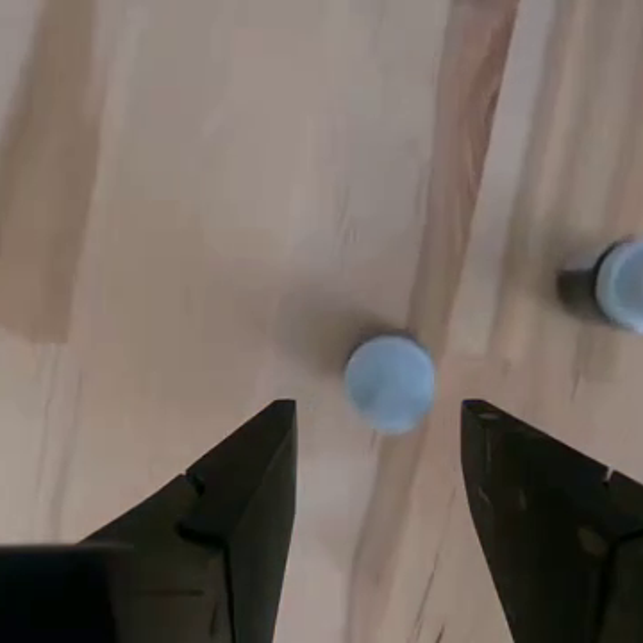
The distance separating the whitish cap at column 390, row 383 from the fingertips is 0.012 m.
